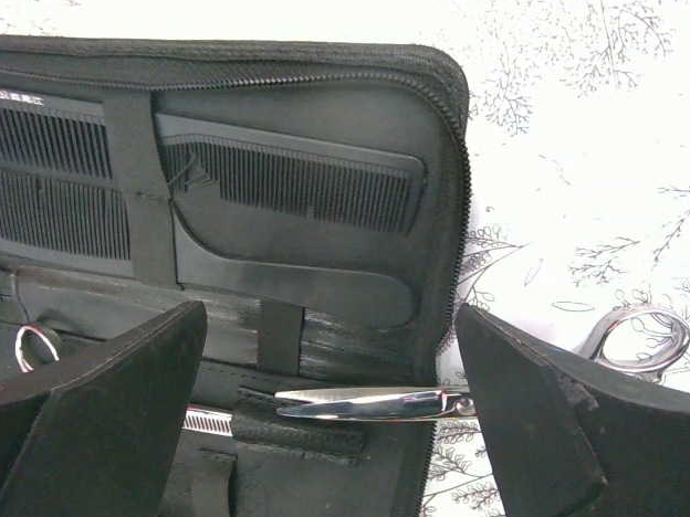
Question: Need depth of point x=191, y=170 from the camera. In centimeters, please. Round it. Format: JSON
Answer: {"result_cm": 15}

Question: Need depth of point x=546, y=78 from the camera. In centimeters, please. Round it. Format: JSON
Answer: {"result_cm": 14}

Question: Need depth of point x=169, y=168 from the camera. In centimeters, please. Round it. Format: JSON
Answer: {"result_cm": 15}

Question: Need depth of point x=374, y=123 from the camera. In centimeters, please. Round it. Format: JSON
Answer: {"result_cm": 13}

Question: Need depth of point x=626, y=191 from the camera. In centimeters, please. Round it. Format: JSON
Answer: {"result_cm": 14}

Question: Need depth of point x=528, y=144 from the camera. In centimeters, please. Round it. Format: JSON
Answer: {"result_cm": 14}

